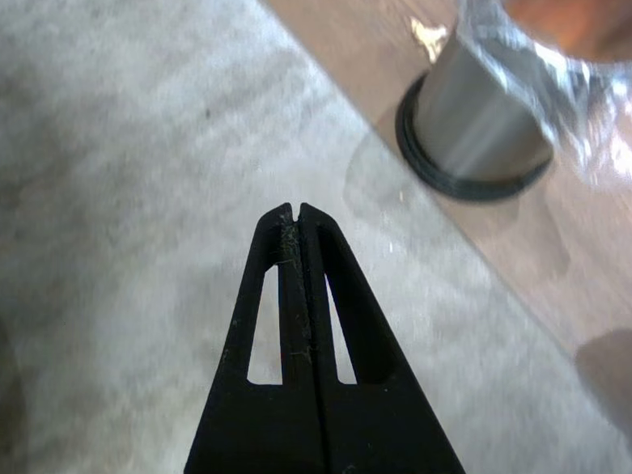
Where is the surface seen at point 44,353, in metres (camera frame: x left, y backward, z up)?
(0.374, -0.679, -0.162)

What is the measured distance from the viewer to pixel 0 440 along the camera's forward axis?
25.17 inches

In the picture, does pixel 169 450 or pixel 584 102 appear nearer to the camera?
pixel 584 102

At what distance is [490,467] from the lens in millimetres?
696

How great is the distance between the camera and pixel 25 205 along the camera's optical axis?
739 millimetres

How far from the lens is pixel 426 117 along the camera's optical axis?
0.76m

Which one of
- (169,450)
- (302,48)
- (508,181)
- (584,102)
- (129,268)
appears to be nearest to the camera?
(584,102)

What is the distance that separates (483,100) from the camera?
2.120 ft

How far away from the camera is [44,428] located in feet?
2.14

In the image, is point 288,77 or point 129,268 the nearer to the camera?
point 129,268

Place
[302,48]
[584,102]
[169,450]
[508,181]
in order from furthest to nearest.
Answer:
1. [302,48]
2. [508,181]
3. [169,450]
4. [584,102]

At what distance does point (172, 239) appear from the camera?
0.75 metres

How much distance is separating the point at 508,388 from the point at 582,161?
34.2cm

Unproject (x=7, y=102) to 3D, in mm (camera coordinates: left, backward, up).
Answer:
(491, -788, 216)

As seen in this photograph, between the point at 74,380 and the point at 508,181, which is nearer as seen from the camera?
the point at 74,380

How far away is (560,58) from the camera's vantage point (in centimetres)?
50.2

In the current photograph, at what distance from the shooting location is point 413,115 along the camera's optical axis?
0.80 meters

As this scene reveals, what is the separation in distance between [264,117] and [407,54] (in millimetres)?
260

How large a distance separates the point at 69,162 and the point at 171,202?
173mm

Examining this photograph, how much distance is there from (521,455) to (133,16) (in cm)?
87.9

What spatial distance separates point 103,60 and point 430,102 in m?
0.52

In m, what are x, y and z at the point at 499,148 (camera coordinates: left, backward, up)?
(-0.230, -0.702, 0.111)

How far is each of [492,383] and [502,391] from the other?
0.055ft
